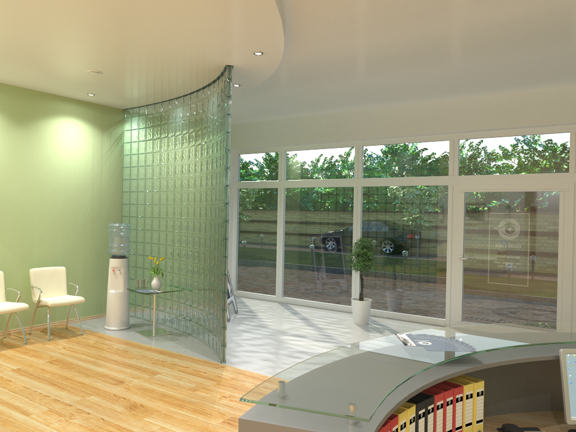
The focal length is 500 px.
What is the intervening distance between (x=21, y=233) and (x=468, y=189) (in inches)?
255

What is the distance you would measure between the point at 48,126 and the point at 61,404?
169 inches

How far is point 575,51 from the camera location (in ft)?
17.5

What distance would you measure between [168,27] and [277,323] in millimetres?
4766

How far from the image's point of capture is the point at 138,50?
16.9ft

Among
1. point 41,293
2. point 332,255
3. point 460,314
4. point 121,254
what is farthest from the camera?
point 332,255

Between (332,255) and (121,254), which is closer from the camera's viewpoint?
(121,254)

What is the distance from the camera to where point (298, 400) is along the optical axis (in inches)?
58.9

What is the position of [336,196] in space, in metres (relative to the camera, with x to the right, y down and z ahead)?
(0.87, -0.36, 8.91)

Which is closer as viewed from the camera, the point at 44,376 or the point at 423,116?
the point at 44,376

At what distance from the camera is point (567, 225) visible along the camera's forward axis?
682 centimetres

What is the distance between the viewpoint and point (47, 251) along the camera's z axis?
716 centimetres

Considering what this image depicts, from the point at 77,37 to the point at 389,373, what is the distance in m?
4.47

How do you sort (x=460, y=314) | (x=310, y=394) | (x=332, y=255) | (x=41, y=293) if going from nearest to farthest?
1. (x=310, y=394)
2. (x=41, y=293)
3. (x=460, y=314)
4. (x=332, y=255)

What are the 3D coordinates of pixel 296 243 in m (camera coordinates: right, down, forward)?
(0.15, 0.53, 9.41)

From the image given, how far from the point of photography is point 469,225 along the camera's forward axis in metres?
7.58

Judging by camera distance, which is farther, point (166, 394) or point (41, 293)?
point (41, 293)

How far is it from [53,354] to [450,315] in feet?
18.3

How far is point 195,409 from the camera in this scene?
428 centimetres

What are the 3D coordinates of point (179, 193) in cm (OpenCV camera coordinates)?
(-157, -32, 718)

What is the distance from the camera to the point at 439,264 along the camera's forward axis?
784cm

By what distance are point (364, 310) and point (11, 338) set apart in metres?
4.95

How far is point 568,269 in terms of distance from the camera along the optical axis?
6.80m
